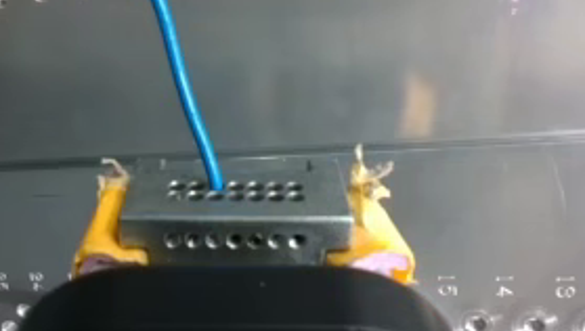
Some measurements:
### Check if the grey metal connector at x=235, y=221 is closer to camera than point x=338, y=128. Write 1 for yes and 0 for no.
1

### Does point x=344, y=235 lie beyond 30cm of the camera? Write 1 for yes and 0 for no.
0

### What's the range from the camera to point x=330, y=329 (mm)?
~79mm.

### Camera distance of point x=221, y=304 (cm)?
~8.2cm.

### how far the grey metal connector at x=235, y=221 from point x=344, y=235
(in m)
~0.020m.

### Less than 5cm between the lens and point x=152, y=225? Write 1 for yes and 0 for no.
0

